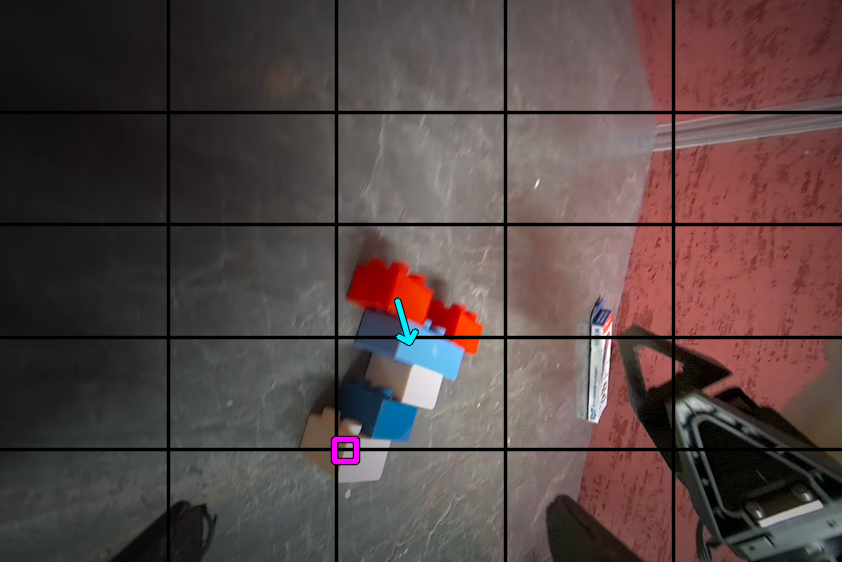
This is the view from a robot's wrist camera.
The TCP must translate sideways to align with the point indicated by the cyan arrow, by 2cm right.
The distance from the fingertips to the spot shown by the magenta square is 7cm.
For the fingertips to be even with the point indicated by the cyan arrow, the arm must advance 10cm.
